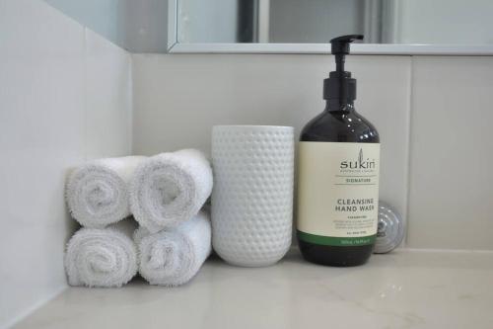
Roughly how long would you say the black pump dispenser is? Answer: 2.5 inches
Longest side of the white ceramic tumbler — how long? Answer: 4.8 inches
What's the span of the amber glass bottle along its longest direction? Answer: 8.0 inches
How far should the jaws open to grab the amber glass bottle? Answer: 2.8 inches
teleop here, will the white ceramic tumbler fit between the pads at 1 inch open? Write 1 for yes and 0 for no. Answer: 0
